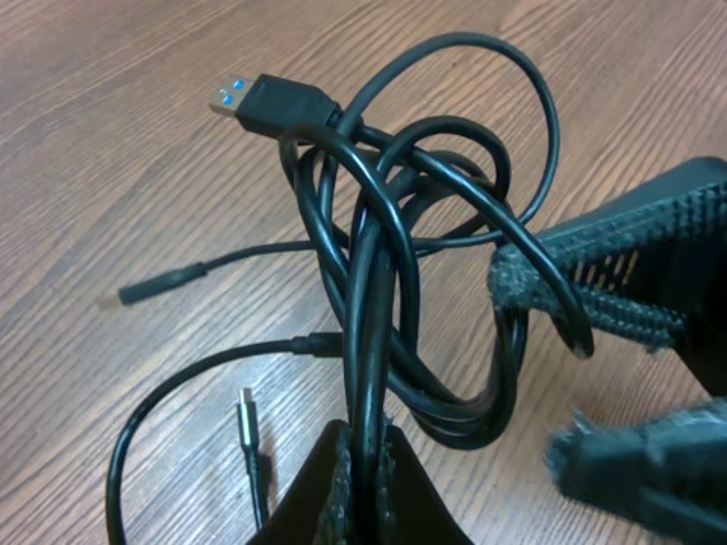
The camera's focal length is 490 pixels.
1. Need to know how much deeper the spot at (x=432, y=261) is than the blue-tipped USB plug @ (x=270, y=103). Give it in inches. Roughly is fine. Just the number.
10
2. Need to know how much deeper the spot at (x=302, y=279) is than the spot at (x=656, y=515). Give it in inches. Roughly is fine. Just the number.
11
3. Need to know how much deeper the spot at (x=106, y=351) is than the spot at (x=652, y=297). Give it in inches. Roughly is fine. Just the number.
7
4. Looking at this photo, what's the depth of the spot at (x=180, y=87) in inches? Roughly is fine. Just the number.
17
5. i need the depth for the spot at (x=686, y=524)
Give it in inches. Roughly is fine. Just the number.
4
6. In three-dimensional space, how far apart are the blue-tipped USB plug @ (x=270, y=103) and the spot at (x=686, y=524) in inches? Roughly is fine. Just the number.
5
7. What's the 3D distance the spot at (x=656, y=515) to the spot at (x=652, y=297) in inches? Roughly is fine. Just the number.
3
